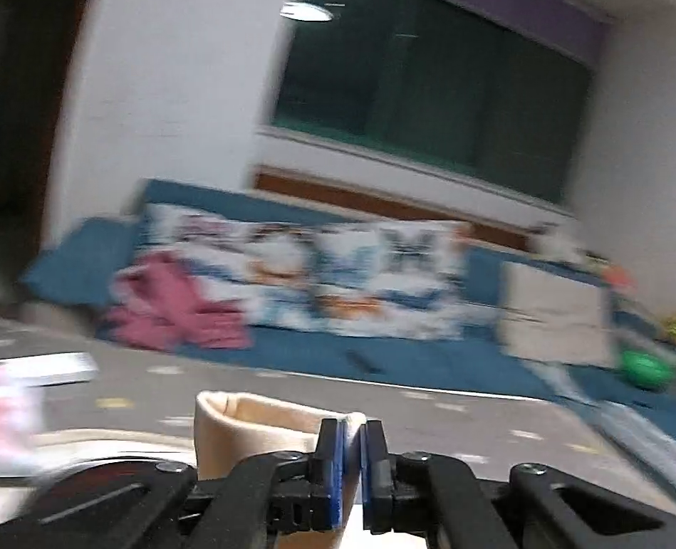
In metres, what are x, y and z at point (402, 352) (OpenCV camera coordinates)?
(0.227, 0.275, 1.857)

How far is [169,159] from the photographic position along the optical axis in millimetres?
1984

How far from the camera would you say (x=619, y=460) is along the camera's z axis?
0.636m

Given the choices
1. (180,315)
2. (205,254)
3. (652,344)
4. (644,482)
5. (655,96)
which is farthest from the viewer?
(655,96)

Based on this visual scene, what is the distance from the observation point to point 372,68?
2.774 metres

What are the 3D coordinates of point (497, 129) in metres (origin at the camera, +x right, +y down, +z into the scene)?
(0.965, -0.893, 3.046)

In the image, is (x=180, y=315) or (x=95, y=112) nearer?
(x=180, y=315)

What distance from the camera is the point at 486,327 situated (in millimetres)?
2299

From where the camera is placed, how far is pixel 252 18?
6.293 ft

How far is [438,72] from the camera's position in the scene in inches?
113.00

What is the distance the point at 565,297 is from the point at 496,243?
1.576 feet

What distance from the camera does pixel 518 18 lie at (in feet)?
9.386

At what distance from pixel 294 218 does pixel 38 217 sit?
107.1cm

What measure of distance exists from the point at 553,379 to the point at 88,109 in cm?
211.2

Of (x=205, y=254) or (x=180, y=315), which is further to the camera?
(x=205, y=254)

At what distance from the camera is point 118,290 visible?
149.9 centimetres

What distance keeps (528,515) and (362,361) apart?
1.625m

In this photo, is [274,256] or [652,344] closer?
[274,256]

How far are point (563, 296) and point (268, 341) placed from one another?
144.9 cm

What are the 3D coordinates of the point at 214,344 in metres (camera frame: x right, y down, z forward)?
(-0.343, 0.194, 1.437)

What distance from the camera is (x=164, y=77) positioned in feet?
6.224

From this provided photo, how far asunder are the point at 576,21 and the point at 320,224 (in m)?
2.379

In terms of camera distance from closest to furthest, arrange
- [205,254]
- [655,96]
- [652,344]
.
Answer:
1. [205,254]
2. [652,344]
3. [655,96]
